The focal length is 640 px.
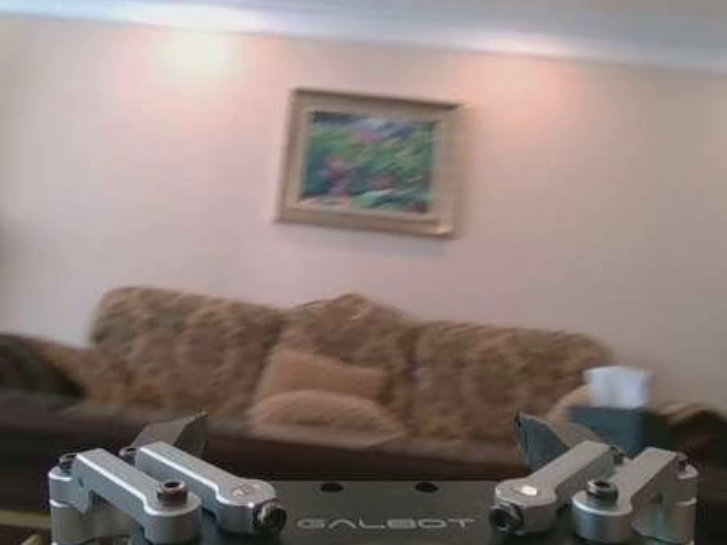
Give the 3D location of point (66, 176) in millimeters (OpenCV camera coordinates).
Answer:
(-1386, -449, 2922)

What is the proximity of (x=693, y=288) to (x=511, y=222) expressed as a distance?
84.5 centimetres

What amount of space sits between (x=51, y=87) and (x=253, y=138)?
3.361 feet

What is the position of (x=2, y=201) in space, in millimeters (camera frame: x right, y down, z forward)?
(-1674, -332, 2883)

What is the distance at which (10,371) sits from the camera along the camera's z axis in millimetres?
1823

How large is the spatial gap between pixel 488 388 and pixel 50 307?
1.912 m

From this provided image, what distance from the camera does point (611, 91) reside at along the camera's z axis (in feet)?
10.194

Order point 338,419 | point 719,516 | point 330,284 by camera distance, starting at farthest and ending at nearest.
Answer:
1. point 330,284
2. point 338,419
3. point 719,516

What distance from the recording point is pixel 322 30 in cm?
313.2

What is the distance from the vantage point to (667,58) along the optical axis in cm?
315.5

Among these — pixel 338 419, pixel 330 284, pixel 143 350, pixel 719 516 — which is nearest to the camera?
pixel 719 516

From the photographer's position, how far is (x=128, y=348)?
243.8 centimetres

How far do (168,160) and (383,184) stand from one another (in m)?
1.008

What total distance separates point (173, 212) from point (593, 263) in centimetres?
190.7

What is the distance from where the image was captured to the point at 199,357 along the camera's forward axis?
2.439 m

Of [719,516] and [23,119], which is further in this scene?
[23,119]

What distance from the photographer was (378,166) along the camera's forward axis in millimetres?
2976

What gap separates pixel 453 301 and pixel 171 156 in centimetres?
145.9

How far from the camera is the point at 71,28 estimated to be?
309.7cm

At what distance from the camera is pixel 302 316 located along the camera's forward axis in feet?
8.452

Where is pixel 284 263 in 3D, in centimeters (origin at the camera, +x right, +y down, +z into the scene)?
(-35.5, -4.0, 286.7)

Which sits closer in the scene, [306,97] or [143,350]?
[143,350]

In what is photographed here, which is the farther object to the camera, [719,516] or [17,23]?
[17,23]
